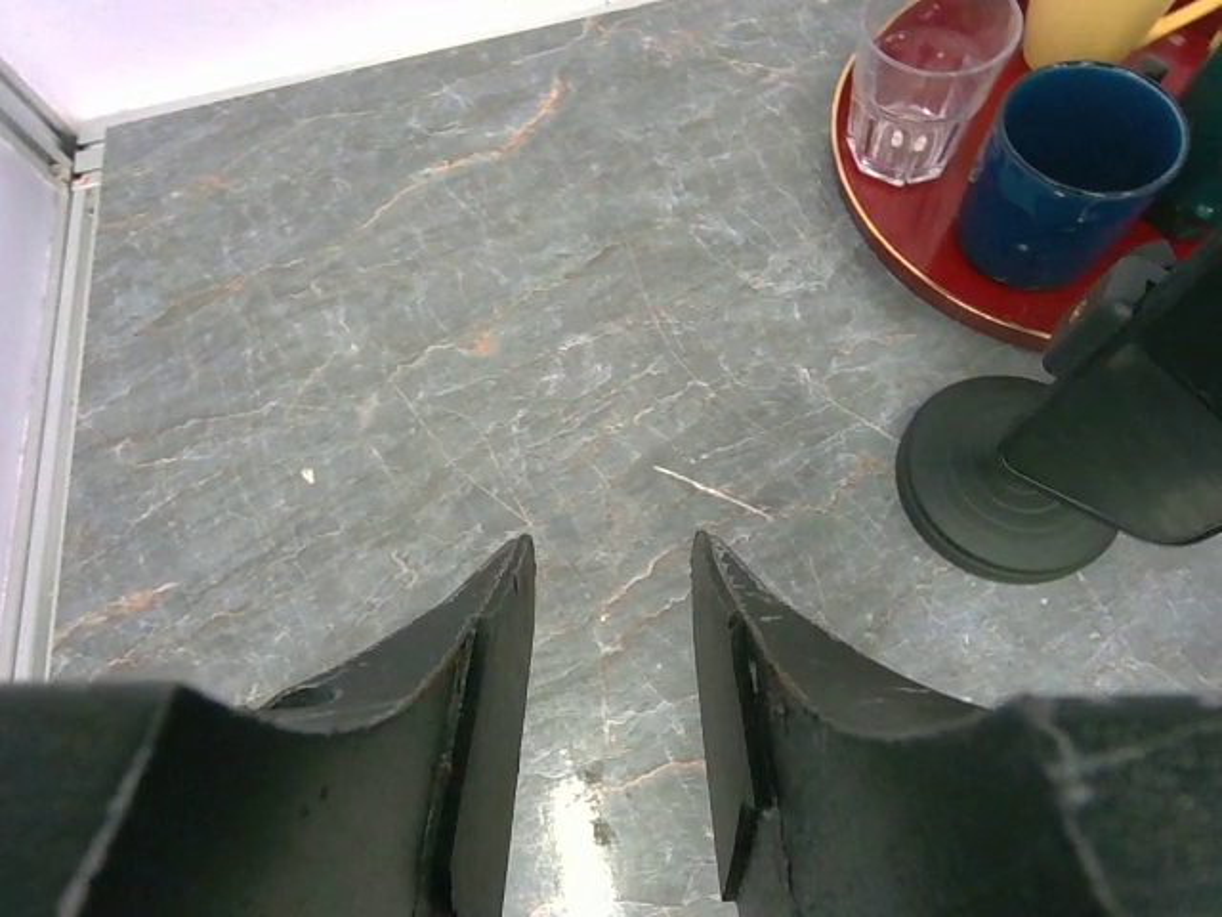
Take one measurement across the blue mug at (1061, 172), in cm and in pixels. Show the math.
Real span ≈ 8.5 cm
Edges: (1000, 115), (1123, 230)
Span in the image = √((1123 − 1000)² + (230 − 115)²) = 168 px
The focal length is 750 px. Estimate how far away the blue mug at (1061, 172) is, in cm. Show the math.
Depth = focal length × real span / span in the image = 750 × 8.5 / 168 = 37.9 cm
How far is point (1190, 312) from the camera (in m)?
0.20
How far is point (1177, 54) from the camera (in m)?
0.47
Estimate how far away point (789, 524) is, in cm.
39.3
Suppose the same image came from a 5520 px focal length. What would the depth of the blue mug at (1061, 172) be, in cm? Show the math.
Depth = focal length × real span / span in the image = 5520 × 8.5 / 168 = 279.3 cm
